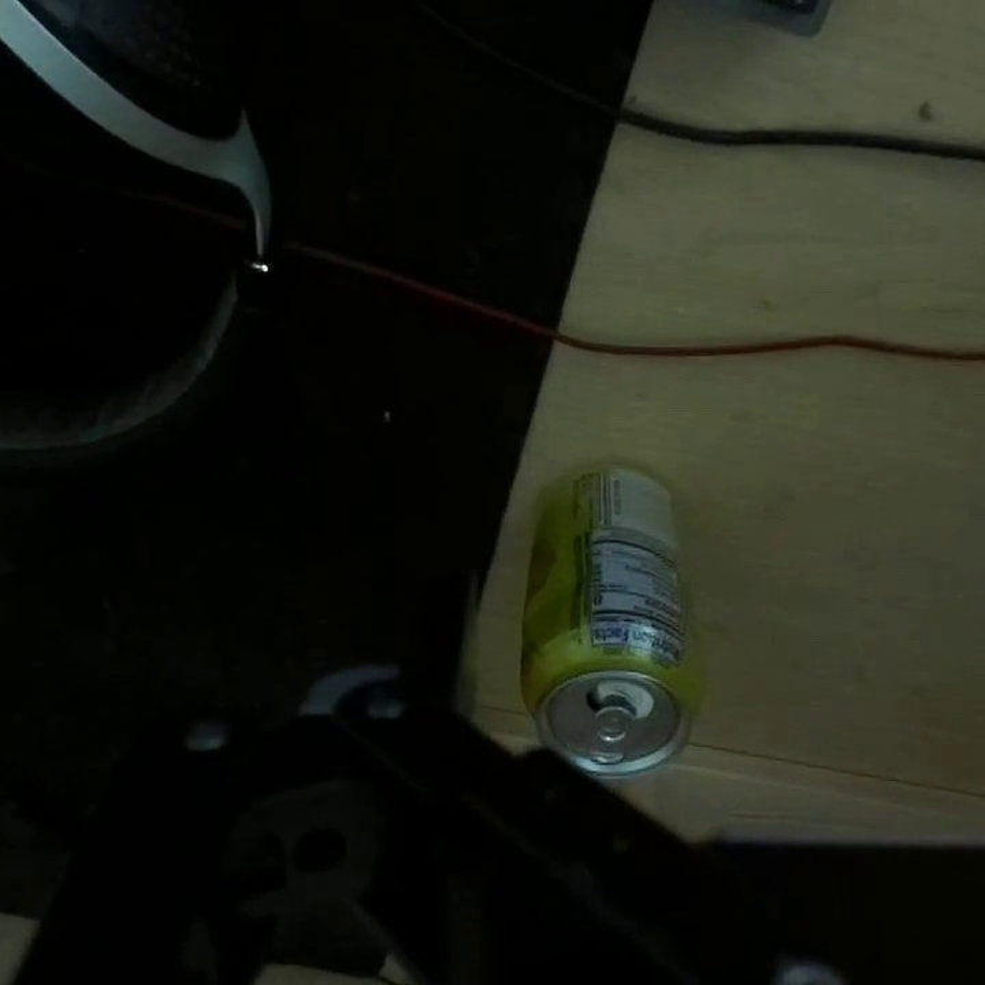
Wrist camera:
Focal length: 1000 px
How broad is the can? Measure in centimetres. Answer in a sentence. I'd put it at 6.2 centimetres.
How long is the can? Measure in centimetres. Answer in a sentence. It measures roughly 12.7 centimetres.
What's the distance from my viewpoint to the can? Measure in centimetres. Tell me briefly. About 35.5 centimetres from the camera.
